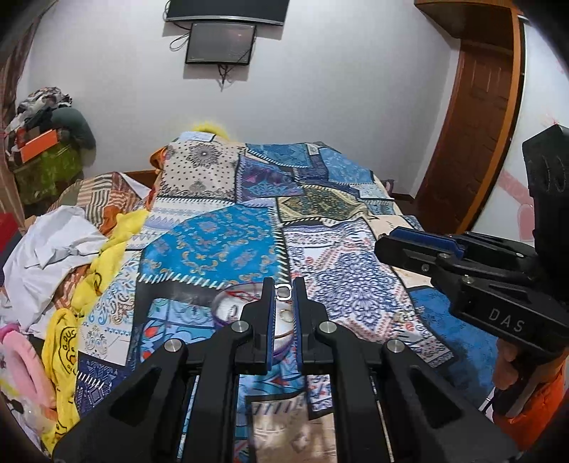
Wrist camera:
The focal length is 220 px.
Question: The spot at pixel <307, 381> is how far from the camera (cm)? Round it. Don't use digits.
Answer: eighteen centimetres

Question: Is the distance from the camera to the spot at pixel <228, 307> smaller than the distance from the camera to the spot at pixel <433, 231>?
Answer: yes

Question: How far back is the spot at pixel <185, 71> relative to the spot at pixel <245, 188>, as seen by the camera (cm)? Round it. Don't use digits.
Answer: thirty-six centimetres

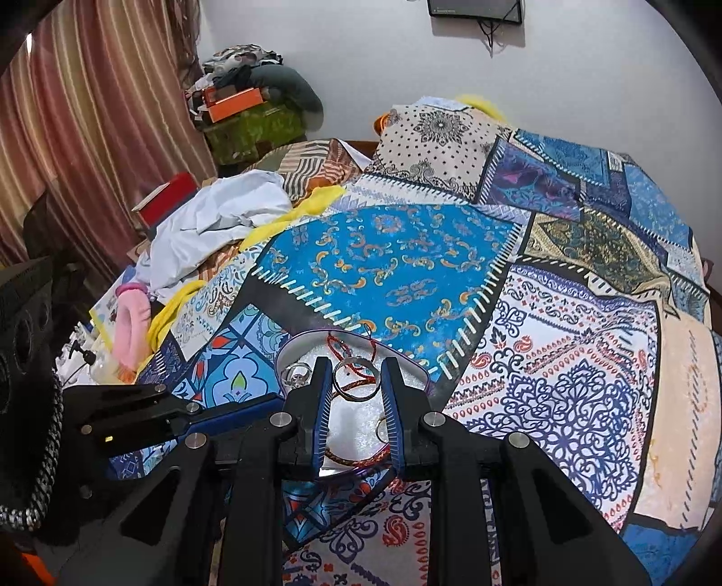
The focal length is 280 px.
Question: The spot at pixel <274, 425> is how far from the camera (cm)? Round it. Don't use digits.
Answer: eight centimetres

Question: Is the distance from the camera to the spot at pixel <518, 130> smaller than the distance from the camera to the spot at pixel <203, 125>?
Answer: yes

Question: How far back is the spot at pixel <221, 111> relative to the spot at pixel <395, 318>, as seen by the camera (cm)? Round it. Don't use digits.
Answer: eighty-two centimetres

